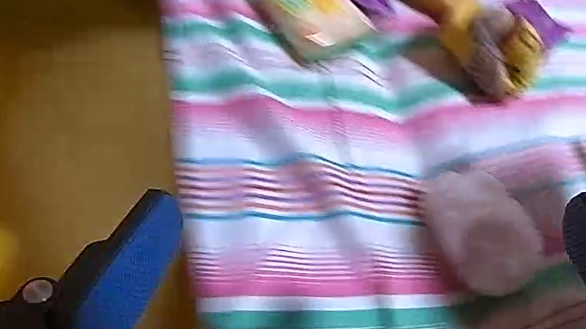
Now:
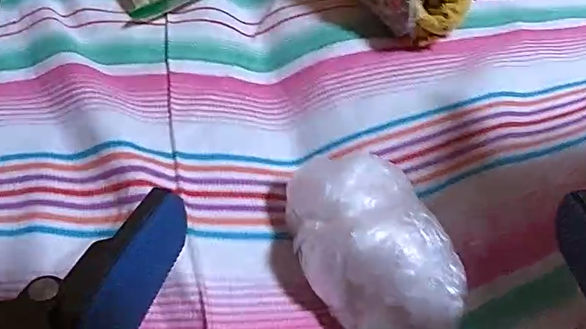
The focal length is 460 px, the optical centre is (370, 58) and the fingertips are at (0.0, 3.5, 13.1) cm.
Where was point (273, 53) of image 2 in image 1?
[402, 100]
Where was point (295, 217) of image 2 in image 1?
[431, 211]
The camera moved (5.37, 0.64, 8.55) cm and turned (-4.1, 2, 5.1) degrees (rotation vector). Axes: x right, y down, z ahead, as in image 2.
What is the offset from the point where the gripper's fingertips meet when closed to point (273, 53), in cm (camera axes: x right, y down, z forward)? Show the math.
Same point in image 1: (402, 100)
Lens distortion: small
Corrected for the turn = (402, 100) rotated by (4.1, -2, -5.1) degrees = (388, 65)
Shift in x = 388 - 273 = 115 px
Pixels from centre = 388 - 370 = 18 px
Depth = (focal length × move right - pixels from centre × move ahead) / shift = (460 × 5.37 - 18 × 8.55) / 115 = (2470.2 - 153.9) / 115 = 2316.3 / 115 = 20.1 cm
Right of the camera = (x - centre x) × depth / focal length = (273 - 370) × 20.1 / 460 = -4.2 cm
Down from the camera = (y - centre y) × depth / focal length = (53 - 58) × 20.1 / 460 = -0.2 cm
From the fingertips = (right, down, depth) - fingertips = (-4.2, -0.2, 20.1) - (0.0, 3.5, 13.1) = (-4.2, -3.7, 7.0) cm
Between the fingers? no
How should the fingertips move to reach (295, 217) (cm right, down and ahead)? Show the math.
Same point in image 1: (431, 211)
Lens distortion: too large to triangulate
Depth ≈ 12.9 cm
Right of the camera ≈ -2.2 cm
Down from the camera ≈ 4.7 cm
From the fingertips = (right, down, depth) - fingertips = (-2.2, 4.7, 12.9) - (0.0, 3.5, 13.1) = (-2.2, 1.2, -0.2) cm
Between the fingers? maybe
